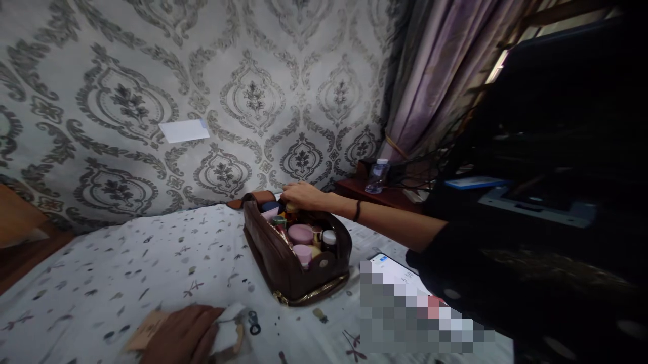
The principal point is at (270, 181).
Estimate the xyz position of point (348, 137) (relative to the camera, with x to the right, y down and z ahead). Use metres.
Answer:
(0.363, -0.271, 0.742)

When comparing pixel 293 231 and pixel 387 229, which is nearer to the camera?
pixel 387 229

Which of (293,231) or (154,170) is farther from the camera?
(154,170)

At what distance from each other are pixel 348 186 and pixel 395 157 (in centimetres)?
34.4

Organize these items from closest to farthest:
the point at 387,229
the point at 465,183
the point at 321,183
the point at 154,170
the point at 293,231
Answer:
the point at 387,229 → the point at 293,231 → the point at 465,183 → the point at 154,170 → the point at 321,183

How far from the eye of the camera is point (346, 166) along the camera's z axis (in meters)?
0.84

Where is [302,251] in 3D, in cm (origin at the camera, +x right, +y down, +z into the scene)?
(5.4, 15.6, 26.7)

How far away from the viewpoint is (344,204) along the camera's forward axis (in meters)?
0.28

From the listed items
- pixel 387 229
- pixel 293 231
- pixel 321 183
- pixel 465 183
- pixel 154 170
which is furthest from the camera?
pixel 321 183

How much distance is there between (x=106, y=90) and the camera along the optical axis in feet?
1.32

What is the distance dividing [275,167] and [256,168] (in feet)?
0.27

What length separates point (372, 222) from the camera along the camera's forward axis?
24.0cm

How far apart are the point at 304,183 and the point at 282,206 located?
11.8 centimetres

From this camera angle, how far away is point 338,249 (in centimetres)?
29.1

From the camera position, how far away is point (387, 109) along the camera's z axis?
75.0 centimetres

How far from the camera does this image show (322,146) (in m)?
0.71

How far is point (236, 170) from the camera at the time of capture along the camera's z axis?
2.092 ft

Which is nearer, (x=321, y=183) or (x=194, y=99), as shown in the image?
(x=194, y=99)

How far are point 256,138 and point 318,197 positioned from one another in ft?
1.33

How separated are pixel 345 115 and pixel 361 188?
42.0 centimetres

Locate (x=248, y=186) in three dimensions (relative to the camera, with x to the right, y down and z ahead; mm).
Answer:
(-94, 28, 693)

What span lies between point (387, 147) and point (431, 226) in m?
0.82

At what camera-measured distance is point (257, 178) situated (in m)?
0.69
